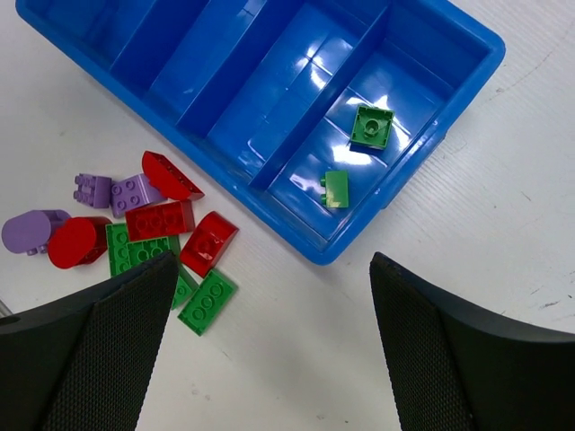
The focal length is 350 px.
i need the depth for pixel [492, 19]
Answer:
30.7 cm
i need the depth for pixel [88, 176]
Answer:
35.5 cm
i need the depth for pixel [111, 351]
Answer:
9.5 cm
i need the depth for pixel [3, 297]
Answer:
41.3 cm
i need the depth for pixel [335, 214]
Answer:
33.4 cm
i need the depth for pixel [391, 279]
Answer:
12.0 cm
